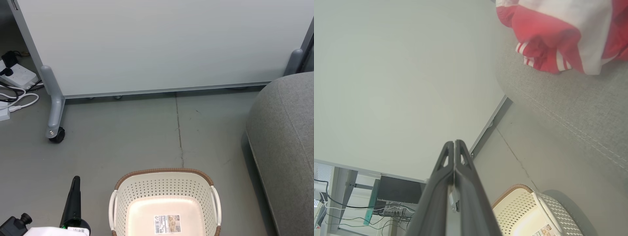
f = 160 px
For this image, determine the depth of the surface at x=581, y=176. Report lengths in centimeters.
48.4 cm
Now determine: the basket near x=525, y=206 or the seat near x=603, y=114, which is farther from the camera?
the basket
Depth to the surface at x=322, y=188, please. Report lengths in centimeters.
90.9 cm
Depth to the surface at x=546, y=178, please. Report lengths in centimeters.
57.1 cm
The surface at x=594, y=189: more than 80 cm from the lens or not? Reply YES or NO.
NO
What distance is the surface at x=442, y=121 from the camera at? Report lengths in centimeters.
79.9 cm
